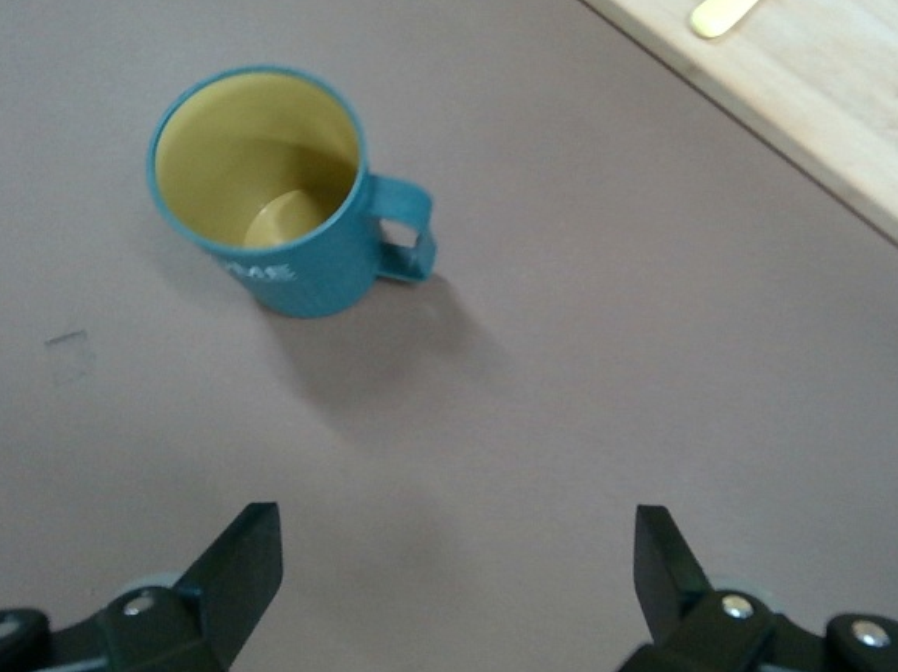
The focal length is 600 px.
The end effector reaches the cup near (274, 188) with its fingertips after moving 4.2 inches left, 4.5 inches up and 6.4 inches forward.
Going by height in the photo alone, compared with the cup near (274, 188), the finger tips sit lower.
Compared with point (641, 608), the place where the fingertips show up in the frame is higher.
